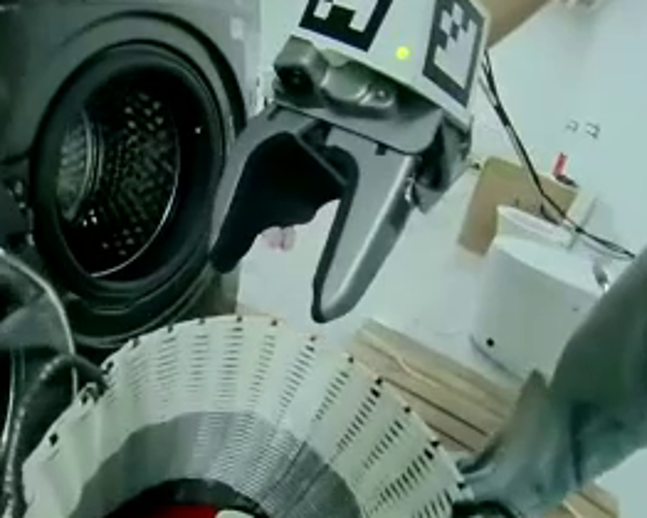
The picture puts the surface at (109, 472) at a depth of 0.310 metres.
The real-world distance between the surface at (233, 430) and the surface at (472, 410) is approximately 1.058 metres.
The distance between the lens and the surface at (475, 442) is 1.111 metres.
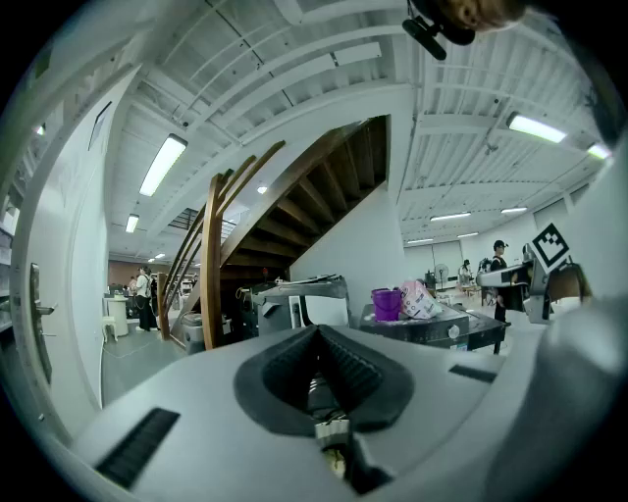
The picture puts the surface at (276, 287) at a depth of 1.096 metres.
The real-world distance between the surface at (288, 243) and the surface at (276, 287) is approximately 1.135 metres.
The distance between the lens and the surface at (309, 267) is 2.387 metres.
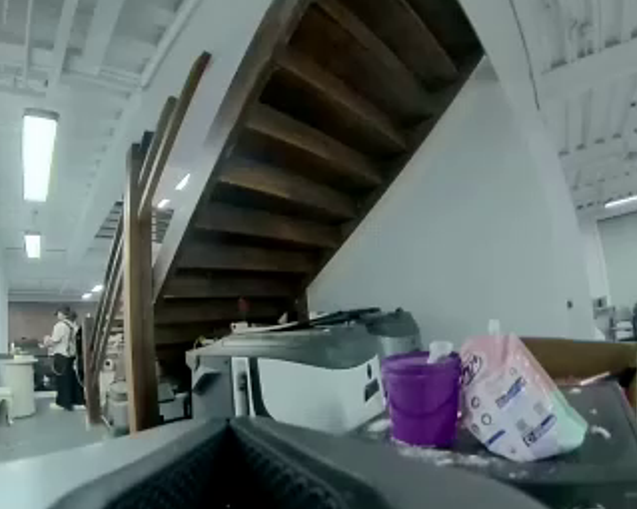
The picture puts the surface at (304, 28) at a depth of 1.098 metres.
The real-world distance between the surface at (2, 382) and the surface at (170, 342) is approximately 3.072 metres.
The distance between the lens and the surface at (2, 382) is 2.238 metres.
